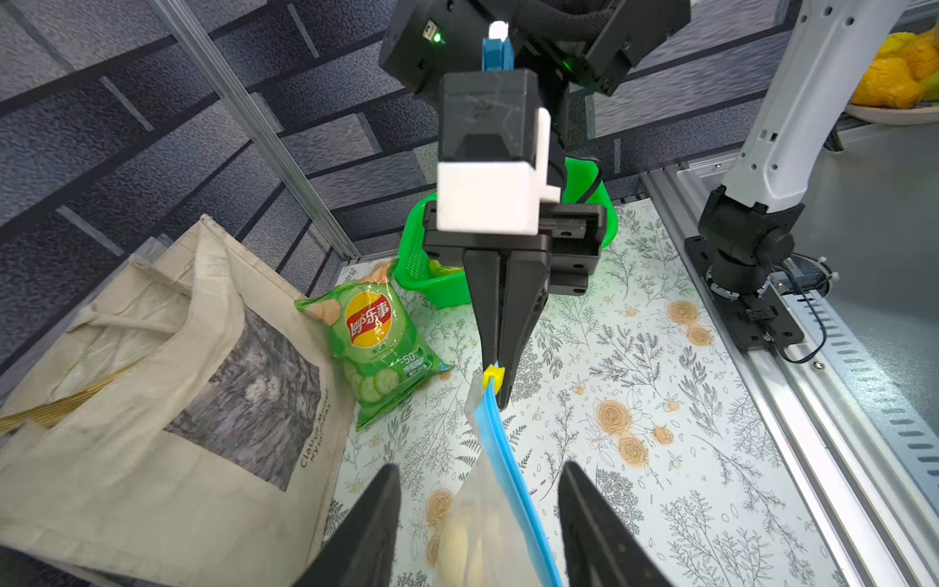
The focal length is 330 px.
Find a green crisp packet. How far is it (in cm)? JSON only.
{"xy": [386, 355], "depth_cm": 47.8}
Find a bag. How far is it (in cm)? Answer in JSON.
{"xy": [177, 484], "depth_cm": 29.8}
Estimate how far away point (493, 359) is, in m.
0.17
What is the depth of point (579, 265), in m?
0.20
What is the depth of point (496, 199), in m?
0.11
